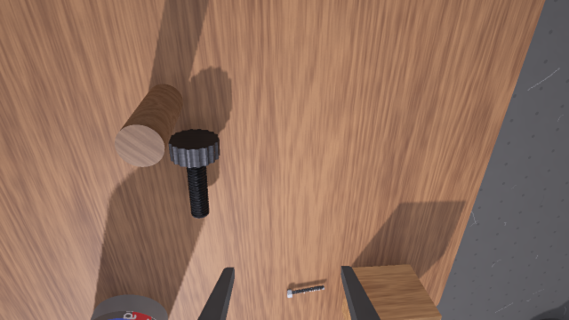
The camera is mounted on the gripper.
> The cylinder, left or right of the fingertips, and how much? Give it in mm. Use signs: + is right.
-57
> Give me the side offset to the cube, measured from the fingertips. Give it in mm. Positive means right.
86
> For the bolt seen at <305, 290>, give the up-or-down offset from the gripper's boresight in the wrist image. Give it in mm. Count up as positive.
-108
